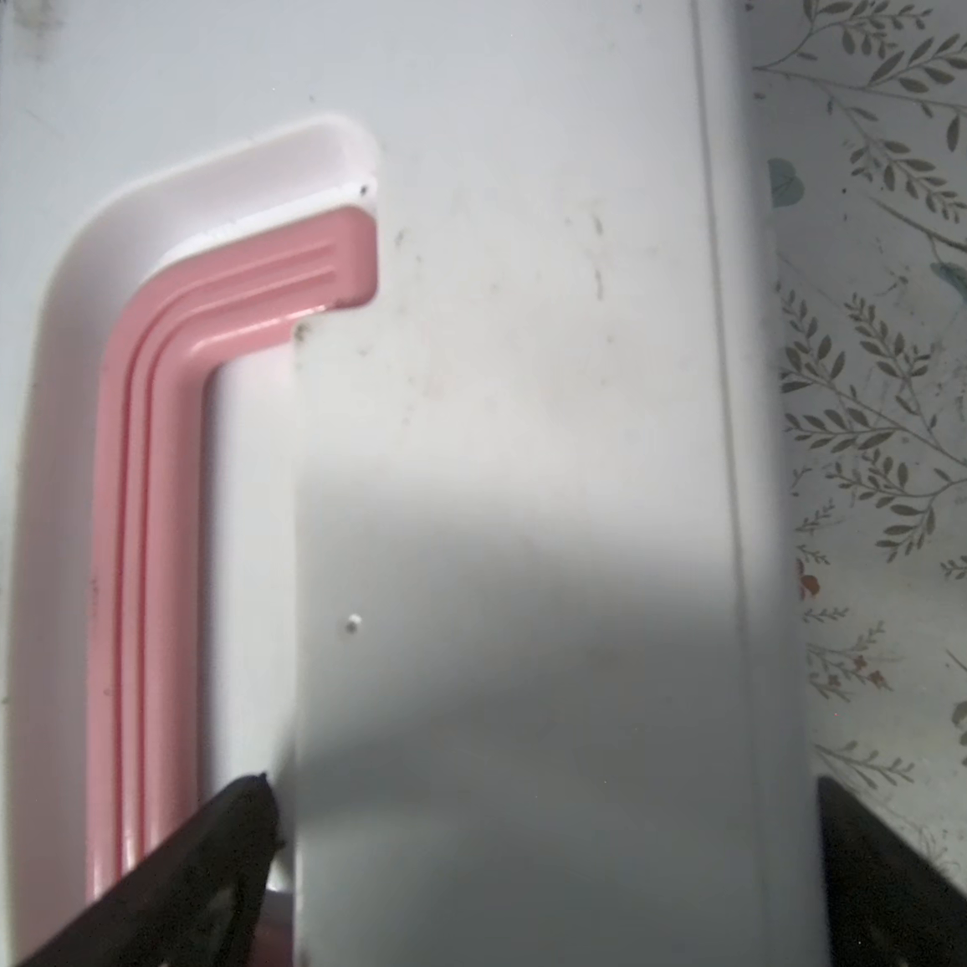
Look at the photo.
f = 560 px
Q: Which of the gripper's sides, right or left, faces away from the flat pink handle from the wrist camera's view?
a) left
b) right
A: b) right
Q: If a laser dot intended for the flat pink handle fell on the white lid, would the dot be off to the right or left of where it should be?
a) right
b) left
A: a) right
